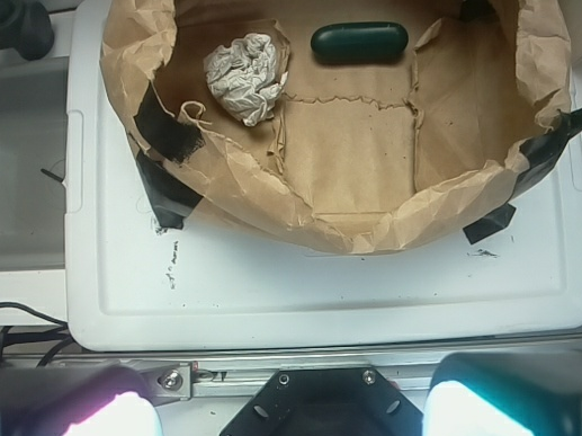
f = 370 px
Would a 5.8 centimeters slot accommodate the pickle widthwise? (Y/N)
Y
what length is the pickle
7.4 centimeters
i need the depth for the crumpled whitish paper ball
25.6 centimeters
